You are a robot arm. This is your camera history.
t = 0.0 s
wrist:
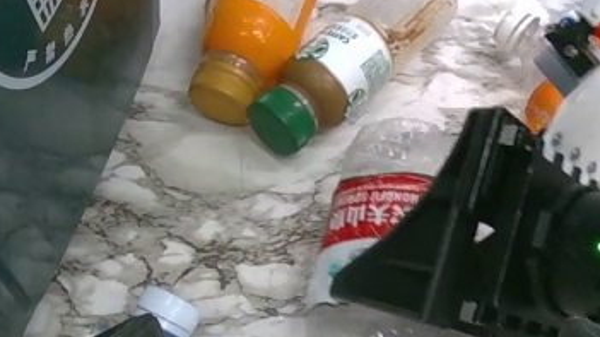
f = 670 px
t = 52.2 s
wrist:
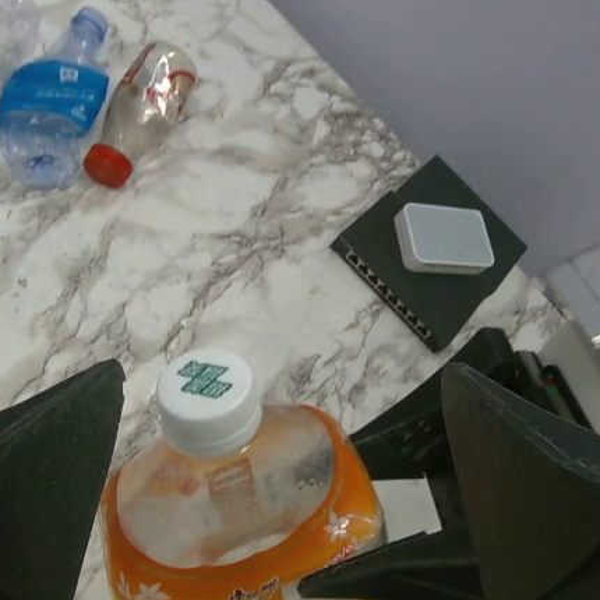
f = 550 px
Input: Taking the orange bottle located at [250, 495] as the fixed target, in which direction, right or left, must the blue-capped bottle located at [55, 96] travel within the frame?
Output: Right.
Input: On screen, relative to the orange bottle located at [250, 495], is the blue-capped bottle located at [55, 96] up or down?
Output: Up.
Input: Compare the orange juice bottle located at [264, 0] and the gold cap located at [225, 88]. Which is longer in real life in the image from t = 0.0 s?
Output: The orange juice bottle.
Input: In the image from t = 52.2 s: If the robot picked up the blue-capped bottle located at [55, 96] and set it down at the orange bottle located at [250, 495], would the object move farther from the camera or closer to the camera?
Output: Closer.
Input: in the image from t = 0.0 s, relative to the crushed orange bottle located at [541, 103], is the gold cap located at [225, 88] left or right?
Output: Left.
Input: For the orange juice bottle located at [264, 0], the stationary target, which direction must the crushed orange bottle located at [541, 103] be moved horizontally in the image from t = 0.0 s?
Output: Left.
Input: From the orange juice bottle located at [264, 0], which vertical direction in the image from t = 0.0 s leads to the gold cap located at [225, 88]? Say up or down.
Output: Down.
